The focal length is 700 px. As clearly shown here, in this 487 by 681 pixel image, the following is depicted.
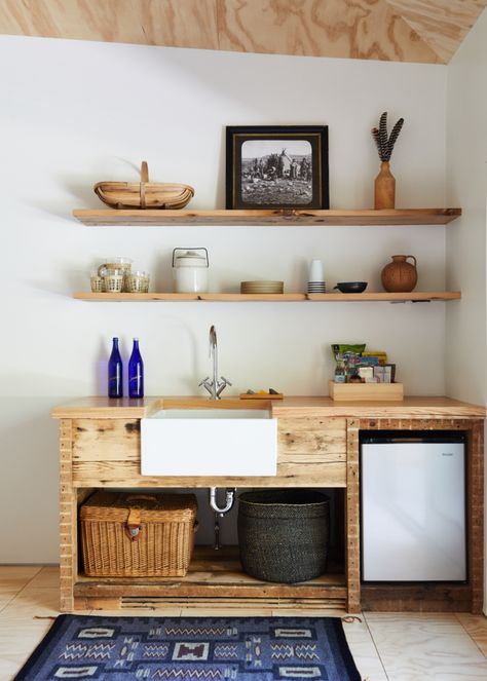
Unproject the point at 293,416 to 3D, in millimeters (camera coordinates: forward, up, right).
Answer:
(3066, -333, 218)

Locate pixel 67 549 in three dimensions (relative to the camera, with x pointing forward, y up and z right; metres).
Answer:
(3.06, -0.91, -0.77)

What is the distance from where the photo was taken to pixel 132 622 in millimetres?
2930

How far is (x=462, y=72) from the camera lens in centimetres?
343

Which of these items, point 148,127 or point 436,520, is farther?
point 148,127

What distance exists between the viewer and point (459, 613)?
121 inches

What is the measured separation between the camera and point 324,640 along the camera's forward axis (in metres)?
2.76

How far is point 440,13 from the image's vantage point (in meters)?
3.28

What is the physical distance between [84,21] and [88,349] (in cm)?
167

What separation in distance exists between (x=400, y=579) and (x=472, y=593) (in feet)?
1.03

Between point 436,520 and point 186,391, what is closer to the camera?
point 436,520

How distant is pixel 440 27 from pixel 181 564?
282 centimetres

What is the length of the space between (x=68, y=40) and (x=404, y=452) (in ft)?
8.88

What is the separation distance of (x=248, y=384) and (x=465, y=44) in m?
2.00

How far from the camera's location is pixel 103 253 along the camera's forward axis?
3.71 metres

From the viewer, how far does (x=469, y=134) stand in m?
3.32

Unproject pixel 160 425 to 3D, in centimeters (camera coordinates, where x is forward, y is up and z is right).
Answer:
(304, -37, -36)

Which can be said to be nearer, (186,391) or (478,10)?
(478,10)

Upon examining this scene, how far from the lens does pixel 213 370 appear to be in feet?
12.0

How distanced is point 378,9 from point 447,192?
968 mm

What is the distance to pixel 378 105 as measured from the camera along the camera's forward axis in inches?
146
